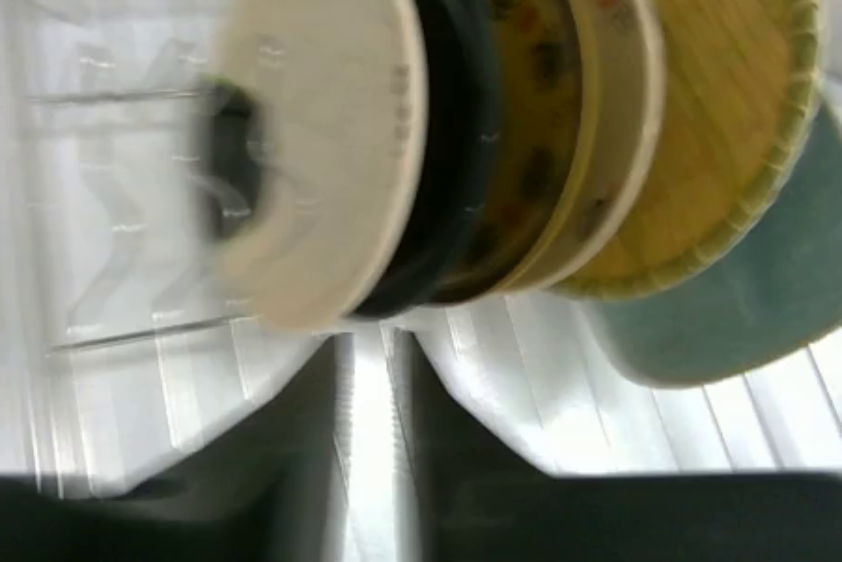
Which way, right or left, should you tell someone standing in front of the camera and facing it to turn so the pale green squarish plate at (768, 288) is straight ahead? left
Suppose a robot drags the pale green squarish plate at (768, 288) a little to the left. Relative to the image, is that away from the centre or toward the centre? toward the centre
